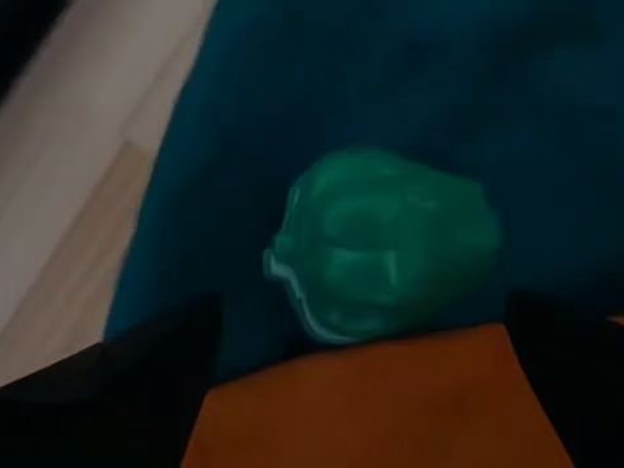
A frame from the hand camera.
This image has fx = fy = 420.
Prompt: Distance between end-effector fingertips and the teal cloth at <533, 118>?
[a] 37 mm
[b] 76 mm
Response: b

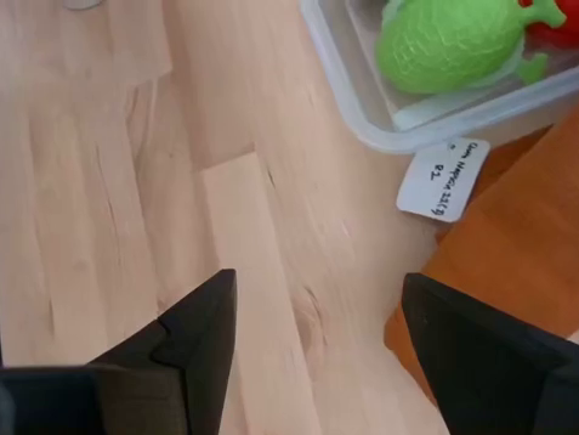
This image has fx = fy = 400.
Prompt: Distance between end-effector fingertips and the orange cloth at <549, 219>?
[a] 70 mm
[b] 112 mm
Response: b

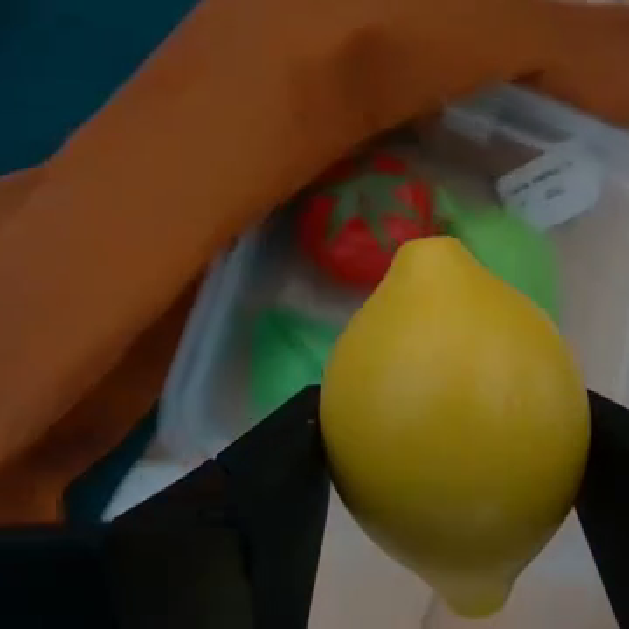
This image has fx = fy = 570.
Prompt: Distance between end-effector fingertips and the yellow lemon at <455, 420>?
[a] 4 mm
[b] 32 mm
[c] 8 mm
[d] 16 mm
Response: b

